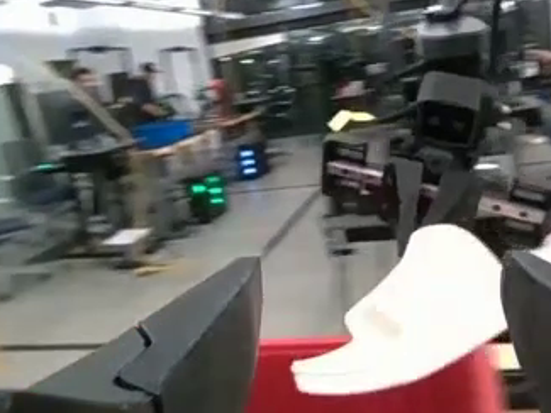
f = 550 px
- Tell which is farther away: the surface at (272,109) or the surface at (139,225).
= surface at (272,109)
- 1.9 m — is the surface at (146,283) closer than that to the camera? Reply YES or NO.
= NO
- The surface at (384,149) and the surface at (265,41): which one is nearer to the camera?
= surface at (384,149)
